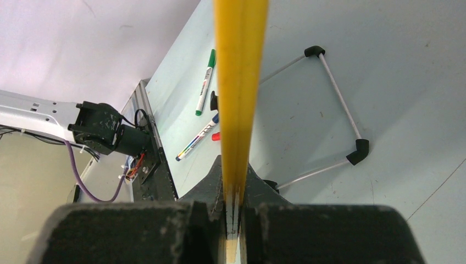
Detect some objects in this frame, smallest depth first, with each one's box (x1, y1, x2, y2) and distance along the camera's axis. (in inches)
blue marker: [176, 113, 219, 161]; 14.9 in
green marker: [196, 49, 216, 116]; 18.2 in

